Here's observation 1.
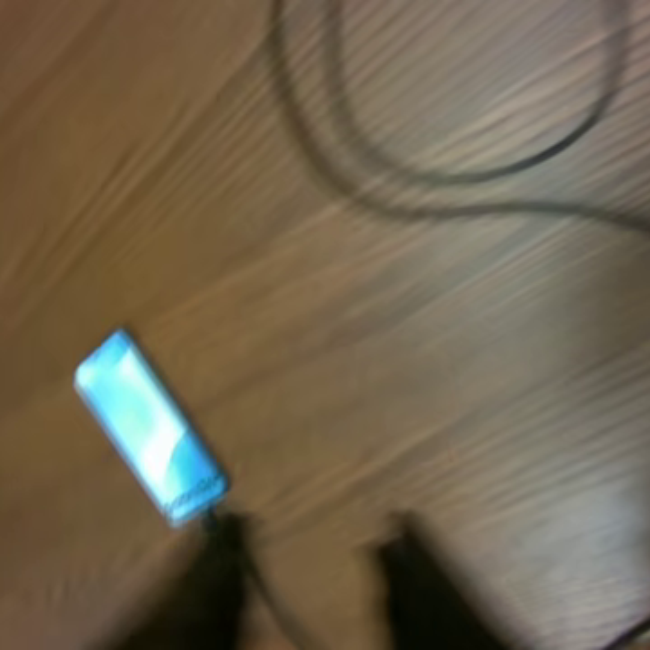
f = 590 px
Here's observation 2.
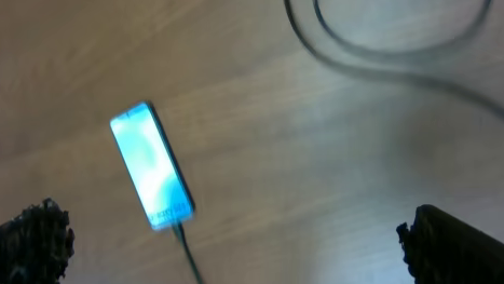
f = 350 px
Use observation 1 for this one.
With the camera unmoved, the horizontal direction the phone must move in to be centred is right.
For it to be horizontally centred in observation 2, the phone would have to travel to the right.
